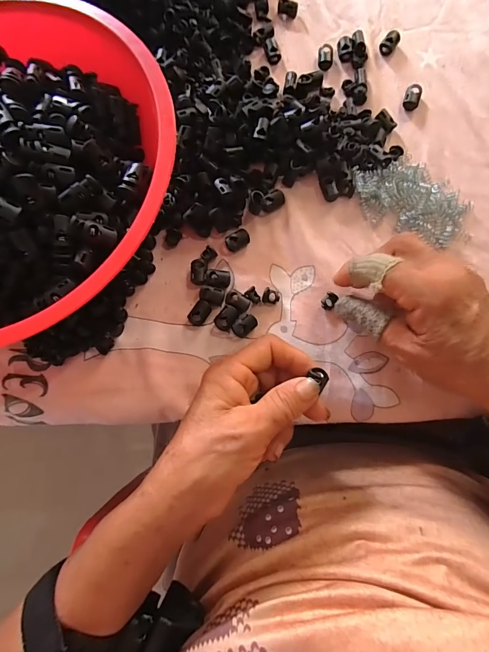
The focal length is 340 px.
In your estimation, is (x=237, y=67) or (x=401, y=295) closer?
(x=401, y=295)

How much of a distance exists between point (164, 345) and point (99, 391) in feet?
0.201

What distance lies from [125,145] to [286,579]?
30.8 cm

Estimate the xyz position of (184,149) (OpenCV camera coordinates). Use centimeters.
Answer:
(-5.0, -14.7, 28.5)

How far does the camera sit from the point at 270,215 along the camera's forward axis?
30.2 cm

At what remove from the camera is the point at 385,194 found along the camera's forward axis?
0.971 feet

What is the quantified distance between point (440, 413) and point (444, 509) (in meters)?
0.073

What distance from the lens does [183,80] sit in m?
0.307

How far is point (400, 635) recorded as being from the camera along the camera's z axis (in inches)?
6.61

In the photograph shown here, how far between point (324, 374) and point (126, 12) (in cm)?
36.5

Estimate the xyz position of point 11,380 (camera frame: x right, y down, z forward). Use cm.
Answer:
(-18.2, 4.3, 26.7)

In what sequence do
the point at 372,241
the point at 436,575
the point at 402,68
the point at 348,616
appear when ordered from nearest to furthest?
the point at 348,616 < the point at 436,575 < the point at 372,241 < the point at 402,68

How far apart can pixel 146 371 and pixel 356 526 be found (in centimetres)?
18.3

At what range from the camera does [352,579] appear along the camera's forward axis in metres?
0.195

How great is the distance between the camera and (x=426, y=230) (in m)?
0.291

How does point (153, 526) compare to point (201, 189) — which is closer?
point (153, 526)

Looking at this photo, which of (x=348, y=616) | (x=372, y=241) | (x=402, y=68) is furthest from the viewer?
(x=402, y=68)

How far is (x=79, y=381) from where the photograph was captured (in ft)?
0.889

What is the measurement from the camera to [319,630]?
173 millimetres

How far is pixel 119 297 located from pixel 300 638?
246mm

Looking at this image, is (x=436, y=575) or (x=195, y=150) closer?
(x=436, y=575)

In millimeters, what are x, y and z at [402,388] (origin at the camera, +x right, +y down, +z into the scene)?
(124, 49, 269)

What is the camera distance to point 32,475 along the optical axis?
89.2 centimetres
